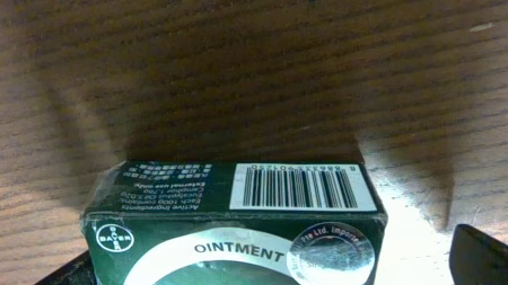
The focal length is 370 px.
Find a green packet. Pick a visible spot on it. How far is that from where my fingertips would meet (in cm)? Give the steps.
Where the fingertips would meet: pixel (272, 267), depth: about 9.5 cm
Green packet: pixel (235, 246), depth: about 7.6 cm
Forward = object depth - fingertip depth = 7.6 - 9.5 = -1.9 cm
Right of the fingertips: about -0.8 cm
Down from the fingertips: about -1.1 cm
Total distance = sqrt(forward^2 + right^2 + down^2) = sqrt((-1.9)^2 + (-0.8)^2 + (-1.1)^2) = 2.3 cm
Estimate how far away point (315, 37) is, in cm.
8.2
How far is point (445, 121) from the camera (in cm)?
8.9
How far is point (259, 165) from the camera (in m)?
0.09
